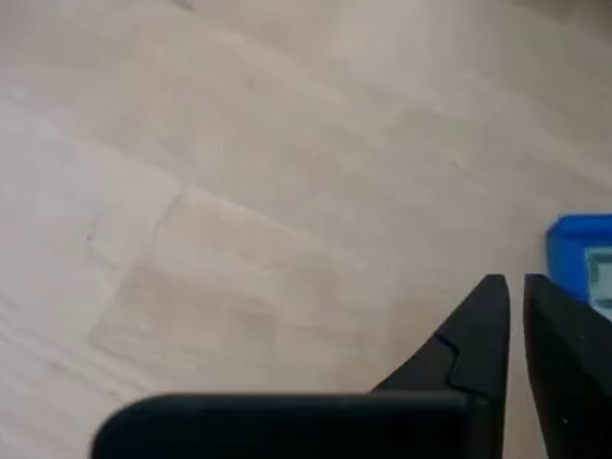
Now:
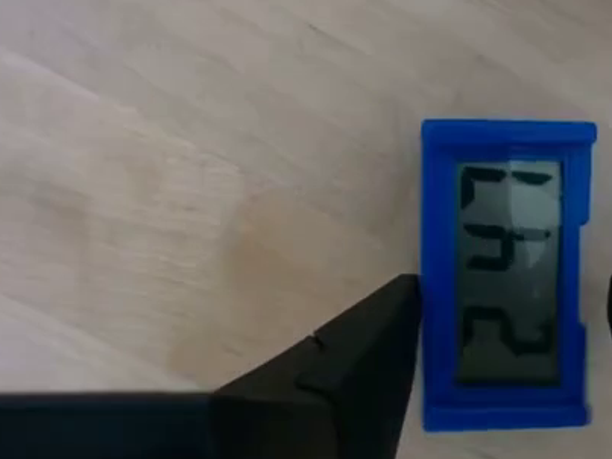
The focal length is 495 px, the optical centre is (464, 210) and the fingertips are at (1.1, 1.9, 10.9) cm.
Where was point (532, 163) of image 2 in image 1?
out of view
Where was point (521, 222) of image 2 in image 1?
out of view
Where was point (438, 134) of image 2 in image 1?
[570, 227]
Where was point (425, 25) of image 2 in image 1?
[539, 156]
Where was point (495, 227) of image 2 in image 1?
out of view
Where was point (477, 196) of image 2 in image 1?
[602, 276]
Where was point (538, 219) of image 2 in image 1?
out of view
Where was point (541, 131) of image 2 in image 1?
out of view
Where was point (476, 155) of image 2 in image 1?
[598, 243]
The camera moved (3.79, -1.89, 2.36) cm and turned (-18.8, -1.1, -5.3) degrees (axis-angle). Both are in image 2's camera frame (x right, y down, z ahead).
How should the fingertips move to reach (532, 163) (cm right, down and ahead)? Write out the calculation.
Same point in image 1: out of view, so can't triangulate
Estimated depth ≈ 10.2 cm
Right of the camera = (x − centre x) × depth / focal length = (532 − 464) × 10.2 / 495 = 1.4 cm
Down from the camera = (y − centre y) × depth / focal length = (163 − 210) × 10.2 / 495 = -1.0 cm
From the fingertips = (right, down, depth) − fingertips = (1.4, -1.0, 10.2) − (1.1, 1.9, 10.9) = (0.3, -2.9, -0.7) cm
Between the fingers? no
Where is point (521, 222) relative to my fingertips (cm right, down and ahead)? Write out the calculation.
Same point in image 1: out of view, so can't triangulate
Estimated depth ≈ 10.2 cm
Right of the camera = (x − centre x) × depth / focal length = (521 − 464) × 10.2 / 495 = 1.2 cm
Down from the camera = (y − centre y) × depth / focal length = (222 − 210) × 10.2 / 495 = 0.2 cm
From the fingertips = (right, down, depth) − fingertips = (1.2, 0.2, 10.2) − (1.1, 1.9, 10.9) = (0.1, -1.7, -0.7) cm
Between the fingers? maybe
